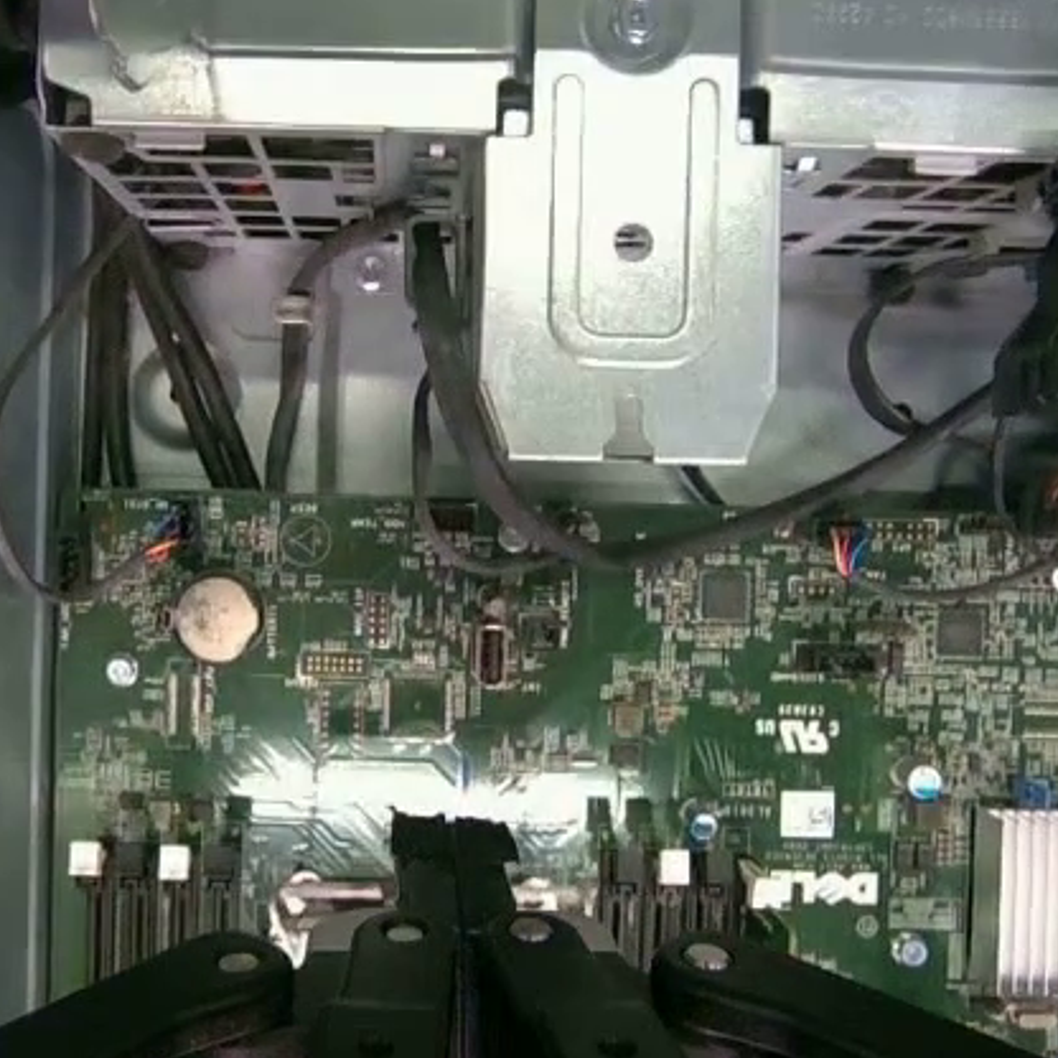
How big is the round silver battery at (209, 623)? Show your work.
True size: about 2.2 cm
Opposite edges: (186, 648), (250, 583)
Apparent size = sqrt((250 - 186)^2 + (648 - 583)^2) = 91 px
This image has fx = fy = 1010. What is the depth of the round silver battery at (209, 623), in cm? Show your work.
Distance from the camera = focal length * true size / apparent size = 1010 * 2.2 / 91 = 24.4 cm
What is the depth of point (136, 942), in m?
0.244
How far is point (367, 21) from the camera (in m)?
0.164
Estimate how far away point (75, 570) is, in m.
0.239
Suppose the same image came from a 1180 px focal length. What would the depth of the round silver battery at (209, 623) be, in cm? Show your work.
Distance from the camera = focal length * true size / apparent size = 1180 * 2.2 / 91 = 28.5 cm
